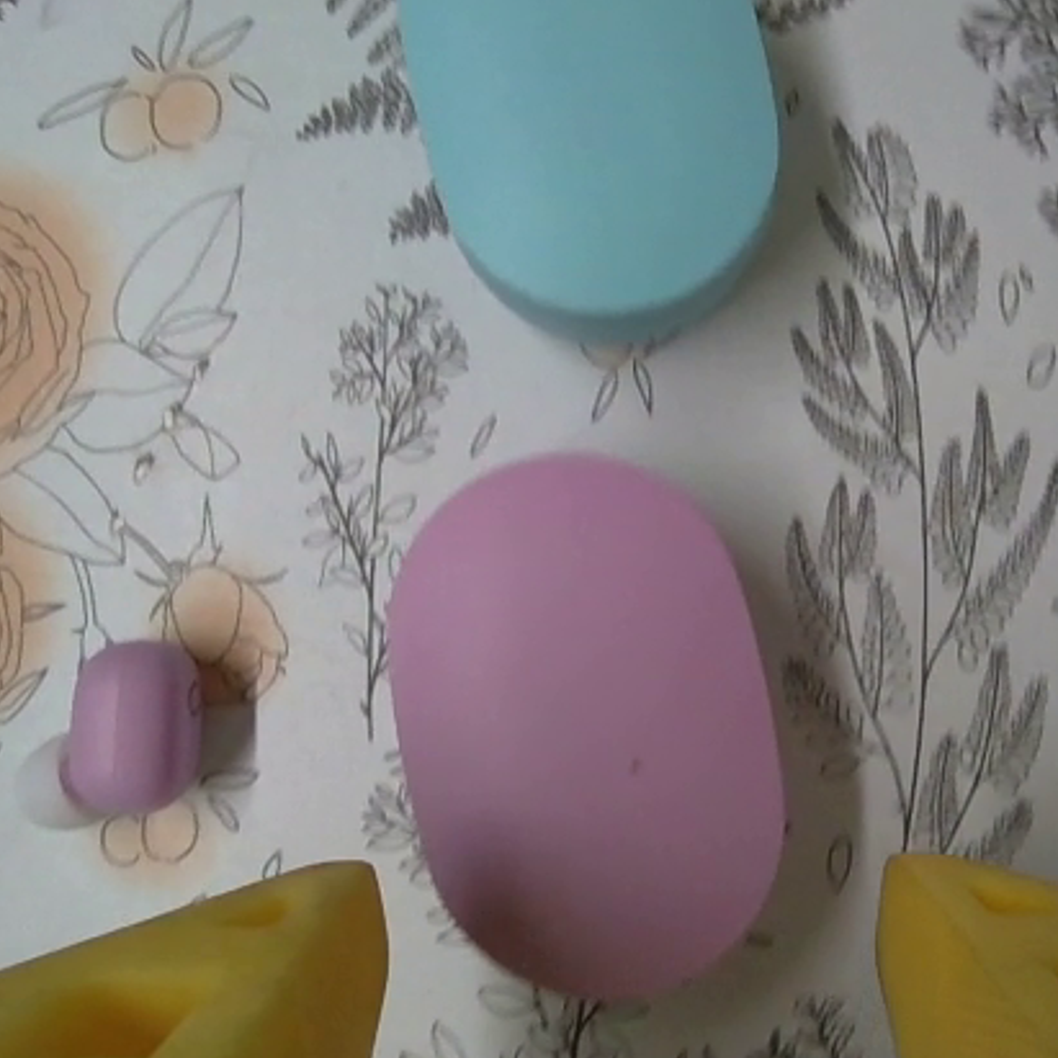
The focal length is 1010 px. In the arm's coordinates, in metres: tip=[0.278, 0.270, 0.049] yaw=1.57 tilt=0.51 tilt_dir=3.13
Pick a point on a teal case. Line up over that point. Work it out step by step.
Teal case: at (588, 101)
Going straight down, the gripper lands at: (630, 868)
Gap right in the image ≈ -0.003 m
Gap up in the image ≈ 0.084 m
Image right, in the arm's axes = (cos(yaw), sin(yaw)) = (cos(1.57), sin(1.57)) = (0.001, 1.000)
Image up, in the arm's axes = (-sin(yaw), cos(yaw)) = (-1.000, 0.001)
Move = gap right · image right + gap up · image up = -0.003 · (0.001, 1.000) + 0.084 · (-1.000, 0.001) = (-0.084, -0.003) m
Goal = tip + move = (0.278, 0.270) + (-0.084, -0.003) = (0.194, 0.267) m
Length of the move = √((-0.084)² + (-0.003)²) = 0.084 m
Lined up already (within 0.02 m)? 0.084 ≥ 0.02, so no
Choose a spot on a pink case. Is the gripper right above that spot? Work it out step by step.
Pink case: at (583, 719)
Going straight down, the gripper lands at: (630, 868)
Gap right in the image ≈ -0.005 m
Gap up in the image ≈ 0.016 m
Image right, in the arm's axes = (cos(yaw), sin(yaw)) = (cos(1.57), sin(1.57)) = (0.001, 1.000)
Image up, in the arm's axes = (-sin(yaw), cos(yaw)) = (-1.000, 0.001)
Move = gap right · image right + gap up · image up = -0.005 · (0.001, 1.000) + 0.016 · (-1.000, 0.001) = (-0.016, -0.005) m
Goal = tip + move = (0.278, 0.270) + (-0.016, -0.005) = (0.262, 0.265) m
Length of the move = √((-0.016)² + (-0.005)²) = 0.017 m
Lined up (within 0.02 m)? 0.017 < 0.02, so yes
